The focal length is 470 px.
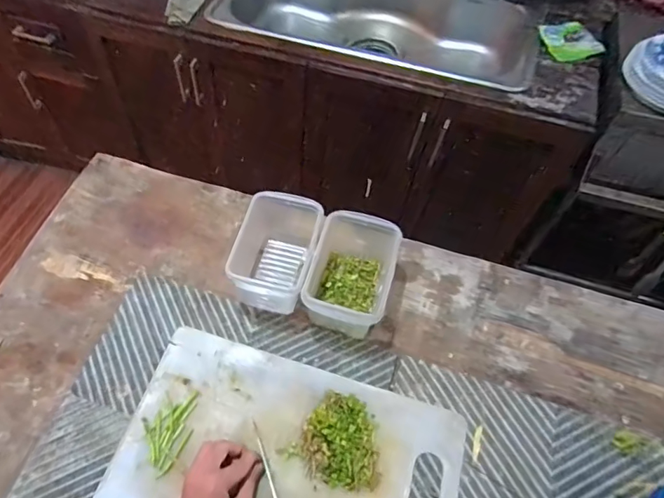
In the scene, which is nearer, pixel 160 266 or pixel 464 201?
pixel 160 266

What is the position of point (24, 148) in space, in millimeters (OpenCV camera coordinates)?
(-1339, -434, 1903)

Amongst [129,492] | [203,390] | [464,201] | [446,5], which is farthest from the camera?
[446,5]

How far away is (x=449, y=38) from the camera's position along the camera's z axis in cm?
148.7

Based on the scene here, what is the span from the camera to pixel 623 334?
713 mm

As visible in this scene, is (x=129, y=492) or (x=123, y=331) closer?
(x=129, y=492)

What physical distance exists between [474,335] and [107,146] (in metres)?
1.549

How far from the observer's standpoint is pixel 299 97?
1.315 m

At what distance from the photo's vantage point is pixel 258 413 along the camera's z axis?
584 millimetres

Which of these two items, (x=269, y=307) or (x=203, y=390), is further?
(x=269, y=307)

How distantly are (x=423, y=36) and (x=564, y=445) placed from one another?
4.196 feet

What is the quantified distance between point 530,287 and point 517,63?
726 millimetres

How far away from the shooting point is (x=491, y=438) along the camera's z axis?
0.602 metres

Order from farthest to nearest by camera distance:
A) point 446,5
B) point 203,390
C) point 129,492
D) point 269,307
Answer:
point 446,5 → point 269,307 → point 203,390 → point 129,492

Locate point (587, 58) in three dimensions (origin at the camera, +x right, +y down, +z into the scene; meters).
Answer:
(0.583, -0.440, 1.214)

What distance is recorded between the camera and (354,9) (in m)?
1.560

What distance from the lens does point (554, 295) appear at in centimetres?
73.5

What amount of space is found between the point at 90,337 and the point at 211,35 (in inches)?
37.24

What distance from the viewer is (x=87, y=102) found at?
5.351 feet

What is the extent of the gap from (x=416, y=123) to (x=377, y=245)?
610mm

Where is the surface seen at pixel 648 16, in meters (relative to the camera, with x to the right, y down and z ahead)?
(0.756, -0.561, 1.291)

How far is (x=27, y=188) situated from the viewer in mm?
1841

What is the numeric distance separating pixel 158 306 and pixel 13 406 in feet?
0.750
